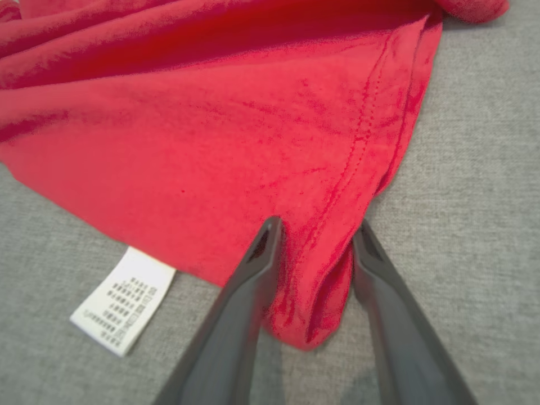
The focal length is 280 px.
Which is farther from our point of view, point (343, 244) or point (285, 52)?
point (285, 52)

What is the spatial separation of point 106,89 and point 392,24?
0.157 m

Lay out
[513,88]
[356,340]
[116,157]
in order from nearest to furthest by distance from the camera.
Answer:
[356,340], [513,88], [116,157]

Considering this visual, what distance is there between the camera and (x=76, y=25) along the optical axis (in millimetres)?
180

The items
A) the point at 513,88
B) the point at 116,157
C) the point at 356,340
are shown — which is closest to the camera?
the point at 356,340

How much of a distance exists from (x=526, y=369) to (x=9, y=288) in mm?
188

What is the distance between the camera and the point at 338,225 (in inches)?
3.73

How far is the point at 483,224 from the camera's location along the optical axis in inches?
3.18

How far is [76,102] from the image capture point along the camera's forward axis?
6.34 inches

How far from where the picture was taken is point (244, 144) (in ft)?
0.421

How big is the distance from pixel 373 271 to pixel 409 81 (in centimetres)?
8.7

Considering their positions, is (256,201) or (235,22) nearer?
(256,201)

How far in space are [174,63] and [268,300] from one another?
0.160m

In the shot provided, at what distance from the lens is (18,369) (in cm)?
10.6

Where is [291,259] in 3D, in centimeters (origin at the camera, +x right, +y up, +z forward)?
(0.7, -2.0, 9.7)

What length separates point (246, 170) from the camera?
122mm

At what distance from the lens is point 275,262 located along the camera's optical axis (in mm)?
85

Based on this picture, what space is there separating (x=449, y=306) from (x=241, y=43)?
16.8cm

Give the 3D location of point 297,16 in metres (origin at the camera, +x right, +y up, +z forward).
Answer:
(0.015, 0.102, 0.149)

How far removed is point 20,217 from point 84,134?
5.2 cm

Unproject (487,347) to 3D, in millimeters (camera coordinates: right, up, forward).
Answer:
(58, -39, 66)

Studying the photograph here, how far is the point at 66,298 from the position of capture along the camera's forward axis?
0.113 metres

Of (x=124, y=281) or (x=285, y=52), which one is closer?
(x=124, y=281)
